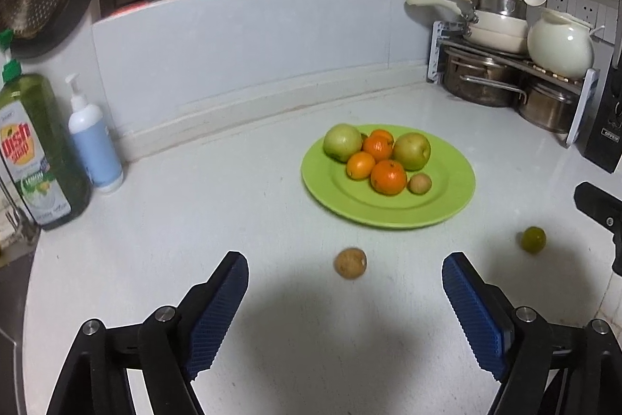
The breadth of the brown kiwi-like fruit at (350, 262) is about 1 inch.
Of the small green fruit at (534, 239) and the small brown fruit at (419, 183), the lower depth value goes to the small green fruit.
distance from the brown kiwi-like fruit at (350, 262) to the small brown fruit at (419, 183) is roughly 5 inches
Given the brown kiwi-like fruit at (350, 262) and the green plate at (448, 198), the farther one from the lens is the green plate.
